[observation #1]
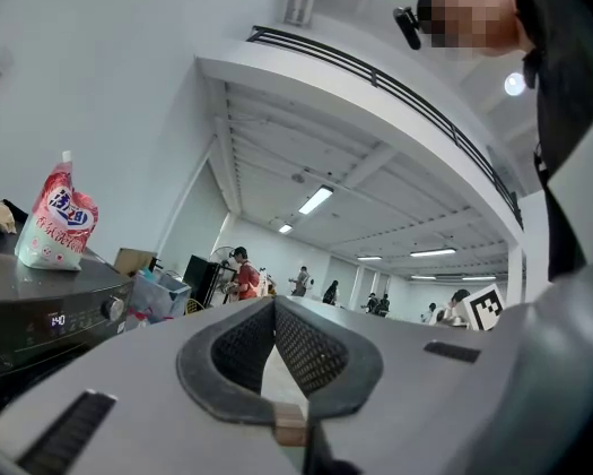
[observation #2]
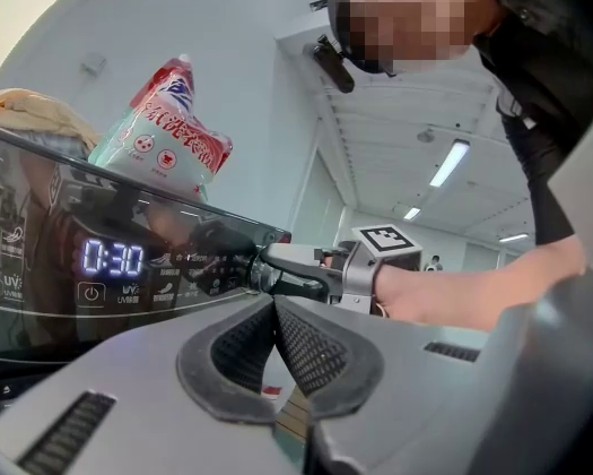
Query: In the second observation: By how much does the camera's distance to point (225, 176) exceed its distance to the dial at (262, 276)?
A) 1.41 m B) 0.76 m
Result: B
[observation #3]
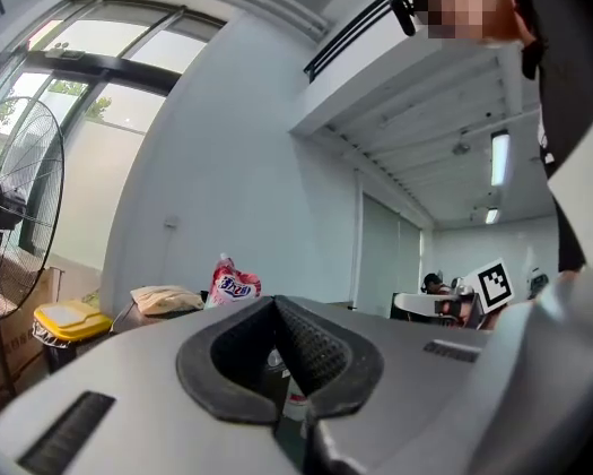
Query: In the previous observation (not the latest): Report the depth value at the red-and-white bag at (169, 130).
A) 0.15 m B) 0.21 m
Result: A
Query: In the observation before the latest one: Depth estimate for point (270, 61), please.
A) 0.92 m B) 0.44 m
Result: A
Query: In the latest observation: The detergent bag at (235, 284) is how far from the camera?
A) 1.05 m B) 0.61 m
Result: B
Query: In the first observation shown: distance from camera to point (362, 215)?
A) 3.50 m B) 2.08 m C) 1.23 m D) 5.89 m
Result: A
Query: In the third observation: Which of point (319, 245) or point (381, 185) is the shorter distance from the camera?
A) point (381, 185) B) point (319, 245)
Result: B
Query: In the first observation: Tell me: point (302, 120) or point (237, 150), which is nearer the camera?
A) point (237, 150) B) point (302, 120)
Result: B
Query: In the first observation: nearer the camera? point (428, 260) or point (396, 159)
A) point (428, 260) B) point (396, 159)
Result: B
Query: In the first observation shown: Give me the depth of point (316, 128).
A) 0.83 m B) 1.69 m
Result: B
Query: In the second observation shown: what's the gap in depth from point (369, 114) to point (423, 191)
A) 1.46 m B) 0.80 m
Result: A
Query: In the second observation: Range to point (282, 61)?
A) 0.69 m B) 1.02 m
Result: B
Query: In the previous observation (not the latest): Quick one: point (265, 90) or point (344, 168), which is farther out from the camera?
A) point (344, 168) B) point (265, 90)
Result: A
